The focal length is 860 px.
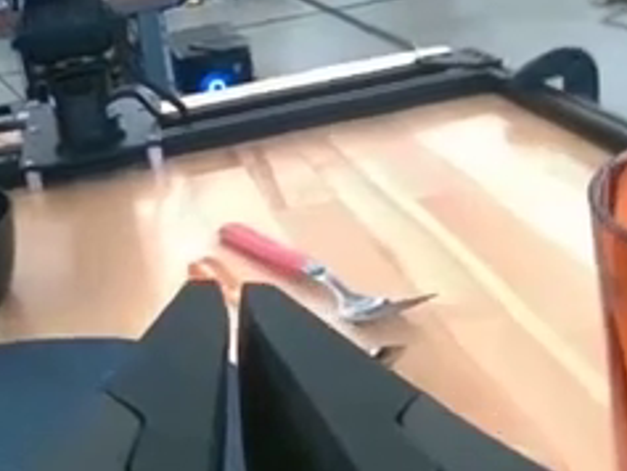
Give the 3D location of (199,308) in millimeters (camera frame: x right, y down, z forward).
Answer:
(-13, 8, 95)

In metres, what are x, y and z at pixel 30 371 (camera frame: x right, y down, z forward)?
(-0.155, 0.075, 0.454)

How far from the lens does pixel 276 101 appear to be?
2.832ft

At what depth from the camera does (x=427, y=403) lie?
7.4 cm

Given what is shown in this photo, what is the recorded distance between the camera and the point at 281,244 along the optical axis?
57.6 cm

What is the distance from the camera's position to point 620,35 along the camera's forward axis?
3.830m

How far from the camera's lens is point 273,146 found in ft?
2.580

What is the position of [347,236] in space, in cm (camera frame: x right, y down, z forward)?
(2.1, 0.0, 59.9)

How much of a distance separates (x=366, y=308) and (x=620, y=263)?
300 millimetres

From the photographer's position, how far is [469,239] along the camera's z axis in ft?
1.897

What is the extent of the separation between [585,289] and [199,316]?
443 mm

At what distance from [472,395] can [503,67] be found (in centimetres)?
51.2

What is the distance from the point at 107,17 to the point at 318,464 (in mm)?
680

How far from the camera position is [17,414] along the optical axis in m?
0.417

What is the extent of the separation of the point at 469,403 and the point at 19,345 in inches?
9.77

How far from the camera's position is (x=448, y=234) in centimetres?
58.5

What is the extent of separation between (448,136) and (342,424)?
0.709 meters

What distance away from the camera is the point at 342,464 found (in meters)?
0.071
